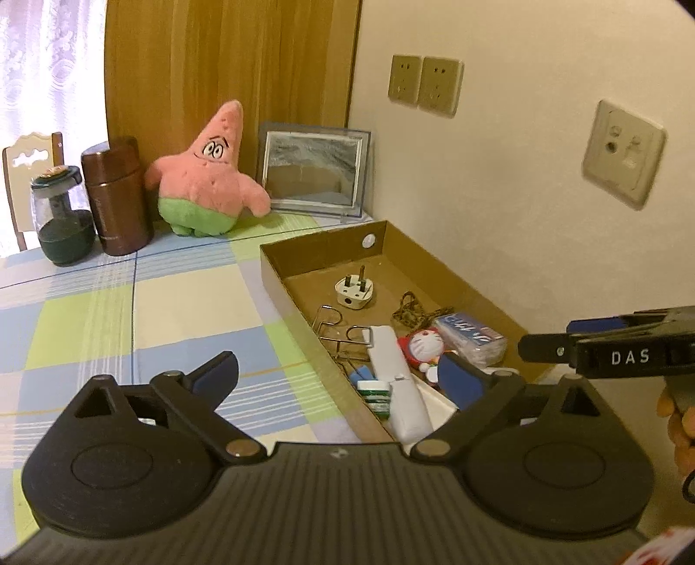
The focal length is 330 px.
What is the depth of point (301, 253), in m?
0.460
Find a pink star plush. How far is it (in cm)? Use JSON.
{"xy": [209, 174], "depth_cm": 48.3}
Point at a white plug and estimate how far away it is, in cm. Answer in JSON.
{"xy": [354, 294], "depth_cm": 42.5}
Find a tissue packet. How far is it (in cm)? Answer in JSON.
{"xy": [471, 339], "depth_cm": 32.7}
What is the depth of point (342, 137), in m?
0.589
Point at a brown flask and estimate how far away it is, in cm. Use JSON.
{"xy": [117, 196], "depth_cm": 43.6}
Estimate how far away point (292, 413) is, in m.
0.300
